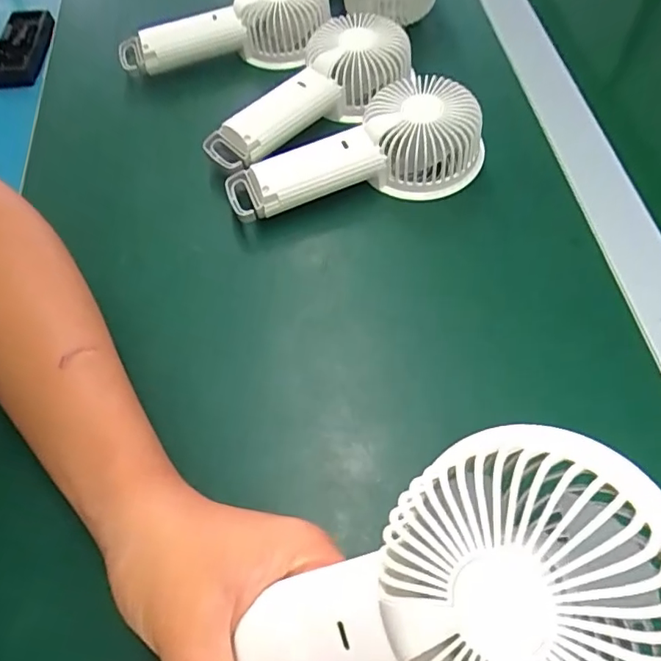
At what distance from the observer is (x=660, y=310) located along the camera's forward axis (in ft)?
1.111

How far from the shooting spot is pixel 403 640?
15.5 cm

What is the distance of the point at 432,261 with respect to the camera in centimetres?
35.1

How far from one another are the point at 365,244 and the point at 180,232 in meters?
0.129

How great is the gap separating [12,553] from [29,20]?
5.787 feet

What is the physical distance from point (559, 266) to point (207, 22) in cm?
34.1

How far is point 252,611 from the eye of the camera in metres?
0.198

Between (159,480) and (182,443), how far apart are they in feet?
0.230

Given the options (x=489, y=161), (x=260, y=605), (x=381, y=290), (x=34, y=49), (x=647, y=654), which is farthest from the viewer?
(x=34, y=49)

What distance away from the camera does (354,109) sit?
403mm

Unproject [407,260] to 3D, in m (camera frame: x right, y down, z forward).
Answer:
(0.051, -0.046, 0.352)

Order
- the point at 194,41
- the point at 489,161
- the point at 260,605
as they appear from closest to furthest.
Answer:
the point at 260,605 < the point at 489,161 < the point at 194,41

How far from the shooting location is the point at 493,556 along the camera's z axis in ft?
0.475

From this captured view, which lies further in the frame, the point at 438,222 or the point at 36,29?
the point at 36,29

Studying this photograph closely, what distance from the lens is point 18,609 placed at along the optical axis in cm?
25.9

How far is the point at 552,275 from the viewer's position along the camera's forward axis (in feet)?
1.137

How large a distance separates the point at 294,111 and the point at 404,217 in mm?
127

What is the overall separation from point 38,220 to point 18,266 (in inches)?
1.70

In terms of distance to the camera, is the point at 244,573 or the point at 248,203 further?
the point at 248,203

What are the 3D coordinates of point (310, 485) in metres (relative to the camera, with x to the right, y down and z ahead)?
(-0.011, 0.082, 0.283)

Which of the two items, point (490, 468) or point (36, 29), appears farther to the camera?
point (36, 29)

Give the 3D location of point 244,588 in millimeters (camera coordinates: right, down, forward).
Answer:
(-32, 97, 199)

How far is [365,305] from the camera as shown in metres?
0.337
